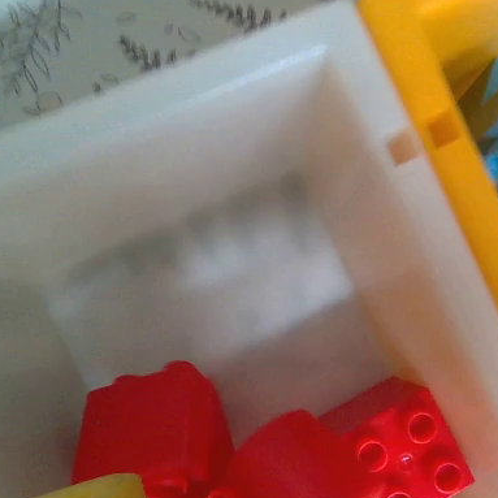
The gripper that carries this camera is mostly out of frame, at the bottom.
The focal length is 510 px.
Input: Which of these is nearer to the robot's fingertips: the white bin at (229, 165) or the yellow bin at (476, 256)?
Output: the yellow bin
